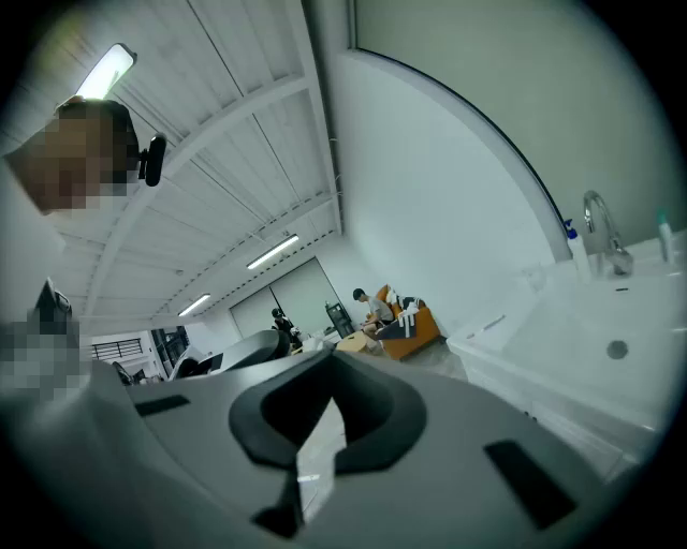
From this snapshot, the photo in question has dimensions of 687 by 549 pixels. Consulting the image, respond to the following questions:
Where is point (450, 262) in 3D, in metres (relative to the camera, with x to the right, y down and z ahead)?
(0.814, -0.078, 1.018)

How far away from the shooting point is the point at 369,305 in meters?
2.587

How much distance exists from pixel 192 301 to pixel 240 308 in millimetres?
1276

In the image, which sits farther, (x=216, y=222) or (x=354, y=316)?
(x=354, y=316)

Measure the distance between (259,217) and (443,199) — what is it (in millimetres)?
2367

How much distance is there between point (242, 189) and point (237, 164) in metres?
0.358

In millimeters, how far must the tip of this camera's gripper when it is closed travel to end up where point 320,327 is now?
4210

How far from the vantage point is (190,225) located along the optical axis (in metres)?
1.607

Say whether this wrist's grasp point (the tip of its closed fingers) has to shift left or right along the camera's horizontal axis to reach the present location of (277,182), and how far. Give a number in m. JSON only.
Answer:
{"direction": "left", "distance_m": 0.743}

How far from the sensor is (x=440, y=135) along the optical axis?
0.527 metres

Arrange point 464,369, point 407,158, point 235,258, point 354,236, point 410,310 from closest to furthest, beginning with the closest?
point 407,158 → point 464,369 → point 410,310 → point 235,258 → point 354,236

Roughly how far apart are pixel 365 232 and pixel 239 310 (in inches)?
151.79

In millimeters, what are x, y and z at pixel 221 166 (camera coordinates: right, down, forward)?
(-1126, -1053, 1242)

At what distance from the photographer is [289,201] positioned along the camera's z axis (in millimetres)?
2334

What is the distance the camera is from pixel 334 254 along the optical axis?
4.049 meters

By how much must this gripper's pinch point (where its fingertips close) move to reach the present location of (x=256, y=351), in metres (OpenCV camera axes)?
(-0.052, 0.005, 0.001)

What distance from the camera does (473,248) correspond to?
0.737 metres

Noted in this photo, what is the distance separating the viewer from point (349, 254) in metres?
4.026

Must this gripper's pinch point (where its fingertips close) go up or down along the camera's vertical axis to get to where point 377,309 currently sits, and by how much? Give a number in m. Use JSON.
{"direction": "down", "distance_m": 0.527}

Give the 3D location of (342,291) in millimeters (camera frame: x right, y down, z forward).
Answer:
(176, 447, 3996)

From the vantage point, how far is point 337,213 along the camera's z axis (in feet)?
10.290

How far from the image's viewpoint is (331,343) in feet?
12.608

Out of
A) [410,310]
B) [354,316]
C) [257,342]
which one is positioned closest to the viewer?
[257,342]

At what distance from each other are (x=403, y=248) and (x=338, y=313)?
2.603 meters

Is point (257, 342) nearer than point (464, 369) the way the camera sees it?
Yes

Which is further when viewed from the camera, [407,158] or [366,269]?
[366,269]

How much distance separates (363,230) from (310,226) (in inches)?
50.86
